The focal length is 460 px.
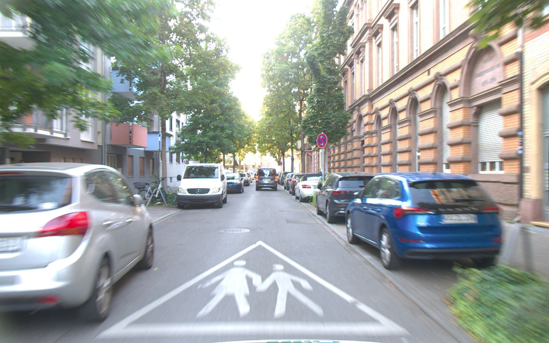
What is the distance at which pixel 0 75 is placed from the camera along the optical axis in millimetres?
7339

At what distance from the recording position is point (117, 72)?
2484cm

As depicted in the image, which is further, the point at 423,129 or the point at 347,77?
the point at 347,77

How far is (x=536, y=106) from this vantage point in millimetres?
11411

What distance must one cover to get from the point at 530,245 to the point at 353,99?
3075 centimetres

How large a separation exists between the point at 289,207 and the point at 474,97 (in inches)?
338

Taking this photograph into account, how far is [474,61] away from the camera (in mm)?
15077

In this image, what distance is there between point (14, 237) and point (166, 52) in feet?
10.3

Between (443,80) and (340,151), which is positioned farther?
(340,151)

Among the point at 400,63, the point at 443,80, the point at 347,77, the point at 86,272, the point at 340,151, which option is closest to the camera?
the point at 86,272

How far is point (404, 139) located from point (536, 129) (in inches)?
415

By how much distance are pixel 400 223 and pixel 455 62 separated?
441 inches

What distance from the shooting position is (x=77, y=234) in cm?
445

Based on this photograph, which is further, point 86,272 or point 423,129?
point 423,129

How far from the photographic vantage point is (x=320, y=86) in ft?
65.5

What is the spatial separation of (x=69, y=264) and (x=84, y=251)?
17cm

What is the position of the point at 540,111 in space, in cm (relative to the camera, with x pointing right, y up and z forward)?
(646, 135, 1139)

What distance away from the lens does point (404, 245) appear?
6714mm

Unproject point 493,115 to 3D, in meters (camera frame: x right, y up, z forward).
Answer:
(6.72, 1.59, 14.47)

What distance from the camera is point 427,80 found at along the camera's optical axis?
1864 centimetres

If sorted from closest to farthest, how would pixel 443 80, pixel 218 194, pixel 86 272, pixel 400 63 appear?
pixel 86 272 → pixel 443 80 → pixel 218 194 → pixel 400 63

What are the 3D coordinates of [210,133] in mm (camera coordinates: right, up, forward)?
(-4936, 2412, 33319)

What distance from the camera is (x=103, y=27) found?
619cm
